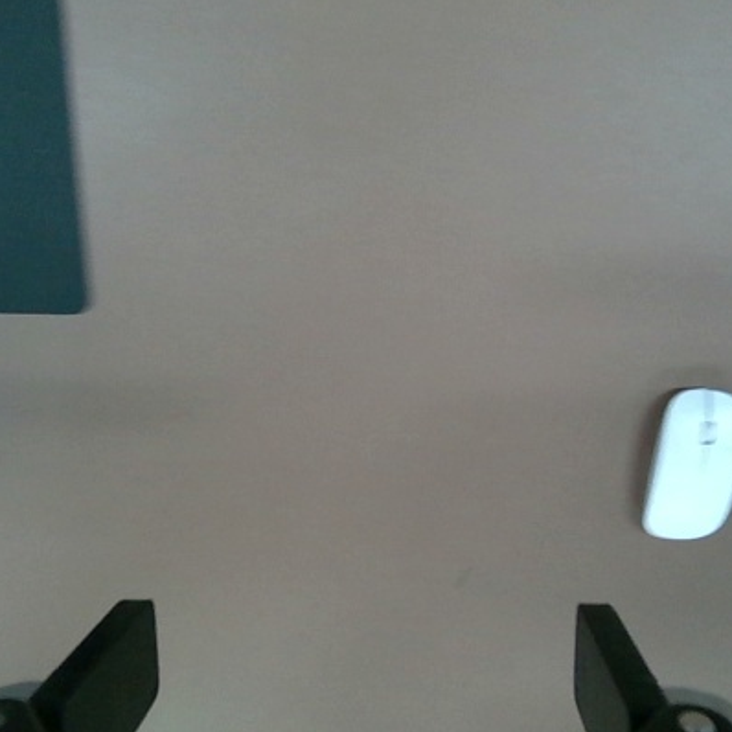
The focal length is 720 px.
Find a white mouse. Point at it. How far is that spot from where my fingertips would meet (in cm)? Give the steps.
Where the fingertips would meet: pixel (365, 641), depth ≈ 16.4 cm
White mouse: pixel (696, 473), depth ≈ 48.3 cm
Ahead = object depth - fingertip depth = 48.3 - 16.4 = 31.9 cm
Right of the fingertips ≈ 20.4 cm
Down from the fingertips ≈ 0.7 cm
Straight-line distance = √(ahead² + right² + down²) = √(31.9² + 20.4² + 0.7²) = 37.9 cm
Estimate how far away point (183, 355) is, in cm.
47.2
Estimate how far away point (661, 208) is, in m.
0.459
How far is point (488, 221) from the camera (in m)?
0.457
